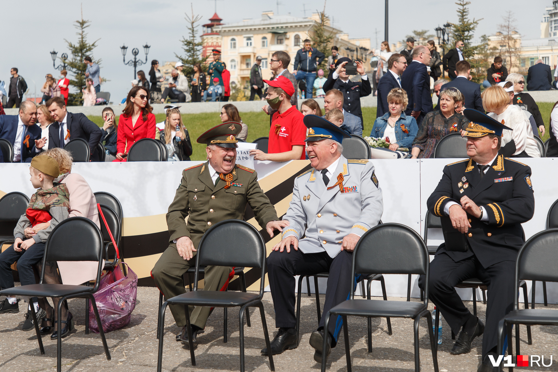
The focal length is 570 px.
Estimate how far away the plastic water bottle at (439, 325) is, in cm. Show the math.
Edges: (436, 309), (439, 344)
Physical size ~ 26.7 cm
Size in pixels = sqrt((439 - 436)**2 + (344 - 309)**2) = 35 px
Distance = focal length * physical size / size in pixels = 570 * 26.7 / 35 = 434.8 cm
